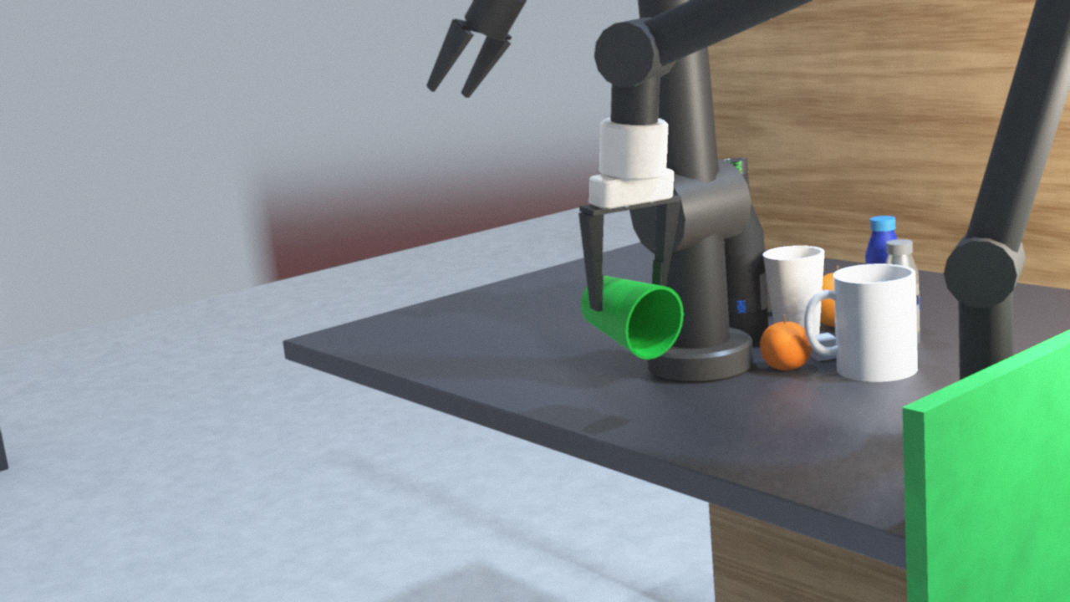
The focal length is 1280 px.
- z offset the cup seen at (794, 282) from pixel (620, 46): 0.31 metres.
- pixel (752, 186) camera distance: 2.25 metres.
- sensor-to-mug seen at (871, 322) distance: 1.42 metres.
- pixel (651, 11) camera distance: 1.43 metres.
